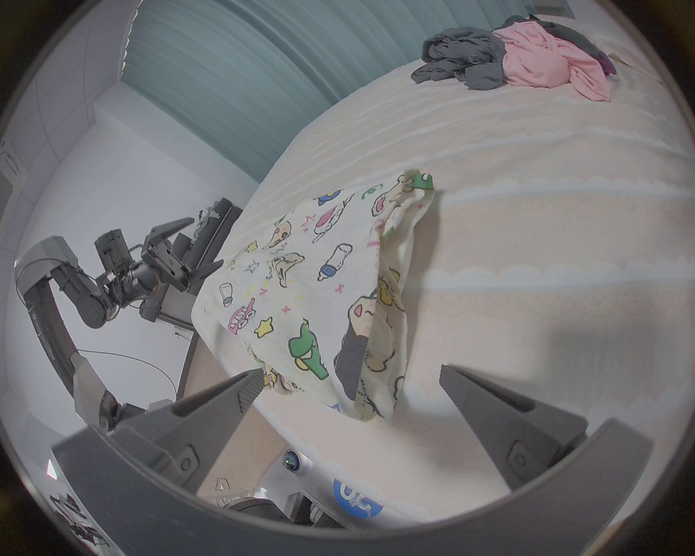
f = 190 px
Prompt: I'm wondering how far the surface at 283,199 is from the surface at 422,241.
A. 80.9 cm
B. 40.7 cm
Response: B. 40.7 cm

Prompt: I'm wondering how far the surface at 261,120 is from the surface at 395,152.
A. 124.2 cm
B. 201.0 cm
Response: B. 201.0 cm

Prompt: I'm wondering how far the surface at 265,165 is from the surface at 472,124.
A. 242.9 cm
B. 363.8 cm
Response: A. 242.9 cm

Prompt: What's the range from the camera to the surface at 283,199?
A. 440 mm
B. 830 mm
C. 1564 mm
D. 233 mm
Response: A. 440 mm

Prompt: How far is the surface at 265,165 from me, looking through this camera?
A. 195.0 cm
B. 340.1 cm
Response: A. 195.0 cm

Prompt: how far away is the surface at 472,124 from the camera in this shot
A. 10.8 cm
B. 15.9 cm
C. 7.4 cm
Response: B. 15.9 cm

